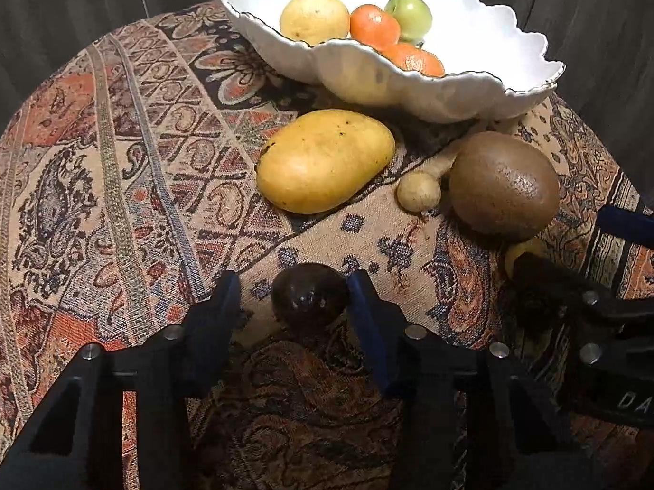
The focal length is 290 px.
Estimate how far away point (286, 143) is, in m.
0.127
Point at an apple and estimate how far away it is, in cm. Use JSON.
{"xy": [409, 10], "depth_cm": 20.6}
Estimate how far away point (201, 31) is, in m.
0.266
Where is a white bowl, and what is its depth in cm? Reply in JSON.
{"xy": [499, 70], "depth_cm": 19.8}
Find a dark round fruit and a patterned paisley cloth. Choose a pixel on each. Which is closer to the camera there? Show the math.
Dark round fruit: pixel (309, 295), depth ~ 10.2 cm
Patterned paisley cloth: pixel (121, 196), depth ~ 15.0 cm
Compare the depths: 10.2 < 15.0
Closer to the camera: dark round fruit
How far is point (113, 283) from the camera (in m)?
0.121
